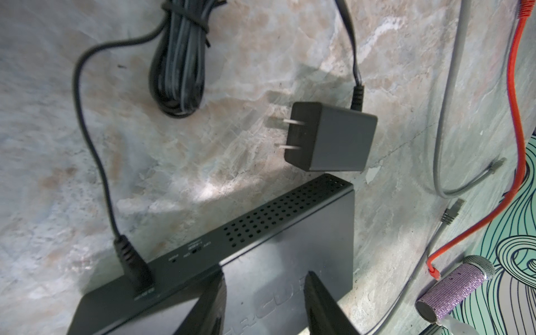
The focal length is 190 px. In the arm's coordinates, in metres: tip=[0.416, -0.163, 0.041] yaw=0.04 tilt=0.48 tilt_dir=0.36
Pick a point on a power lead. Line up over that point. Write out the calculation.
Power lead: pixel (136, 269)
Where the gripper would land: (253, 266)
Error right in the image ≈ -0.052 m
Error up in the image ≈ 0.014 m
Image right, in the arm's axes = (cos(yaw), sin(yaw)) = (cos(0.04), sin(0.04)) = (0.999, 0.040)
Image up, in the arm's axes = (-sin(yaw), cos(yaw)) = (-0.040, 0.999)
Move = error right × image right + error up × image up = -0.052 × (0.999, 0.040) + 0.014 × (-0.040, 0.999) = (-0.053, 0.012) m
Goal = tip + move = (0.416, -0.163) + (-0.053, 0.012) = (0.363, -0.151) m
Distance to move = √((-0.053)² + 0.012²) = 0.054 m
Lined up already (within 0.02 m)? 0.054 ≥ 0.02, so no
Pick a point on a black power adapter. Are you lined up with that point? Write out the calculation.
Black power adapter: pixel (334, 136)
Where the gripper would land: (253, 266)
Error right in the image ≈ 0.049 m
Error up in the image ≈ 0.063 m
Image right, in the arm's axes = (cos(yaw), sin(yaw)) = (cos(0.04), sin(0.04)) = (0.999, 0.040)
Image up, in the arm's axes = (-sin(yaw), cos(yaw)) = (-0.040, 0.999)
Move = error right × image right + error up × image up = 0.049 × (0.999, 0.040) + 0.063 × (-0.040, 0.999) = (0.046, 0.065) m
Goal = tip + move = (0.416, -0.163) + (0.046, 0.065) = (0.462, -0.098) m
Distance to move = √(0.046² + 0.065²) = 0.080 m
Lined up (within 0.02 m)? 0.080 ≥ 0.02, so no
